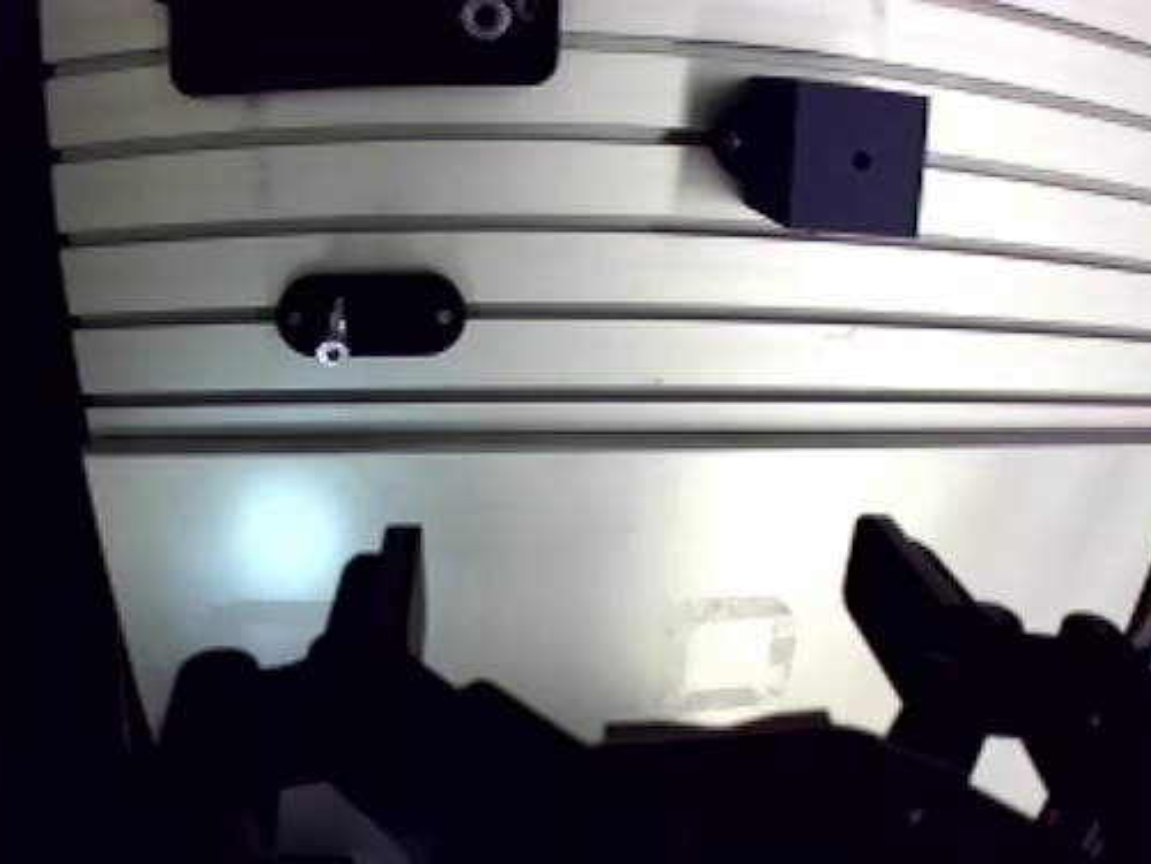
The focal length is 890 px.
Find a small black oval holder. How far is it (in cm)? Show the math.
Pixel: (368, 318)
Endpoints: (274, 318), (467, 312)
Apparent span = sqrt((467 - 274)^2 + (318 - 312)^2) = 193 px
True span: about 10.6 cm
Depth = focal length * true span / apparent span = 890 * 10.6 / 193 = 48.9 cm
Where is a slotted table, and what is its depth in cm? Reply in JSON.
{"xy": [711, 357], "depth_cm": 50.2}
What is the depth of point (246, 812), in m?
0.09
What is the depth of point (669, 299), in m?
0.49
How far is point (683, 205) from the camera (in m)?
0.47
